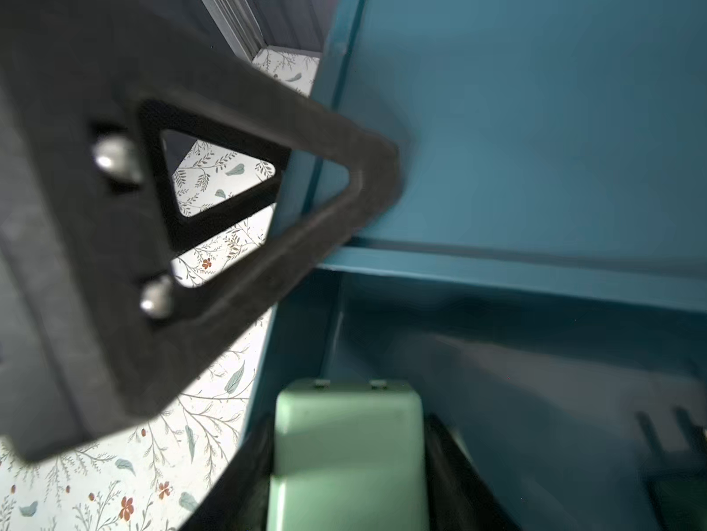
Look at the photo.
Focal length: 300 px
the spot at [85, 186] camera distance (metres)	0.042
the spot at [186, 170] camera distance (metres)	0.456
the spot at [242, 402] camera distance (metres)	0.312
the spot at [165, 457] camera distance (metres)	0.314
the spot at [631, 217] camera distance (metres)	0.072
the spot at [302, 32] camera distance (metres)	0.479
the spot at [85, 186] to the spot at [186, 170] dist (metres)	0.485
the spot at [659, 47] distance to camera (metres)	0.085
